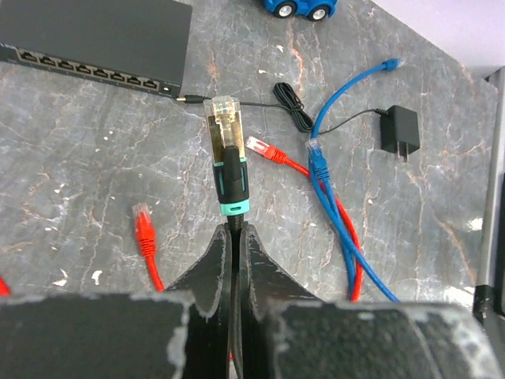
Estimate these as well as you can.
Seen from the camera, in which direction would pushing the plug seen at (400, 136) sideways first bring it nearer to the black network switch: left or right? -> Left.
Viewed upside down, would the plug look higher in the photo than the black network switch? -> Yes.
If the screen darkens row by row starting at the top, which of the plug or the black network switch goes dark first? -> The black network switch.
Copying the photo's arrangement of the plug and the black network switch onto a shelf, which side would the black network switch occupy, right or left? -> Left.
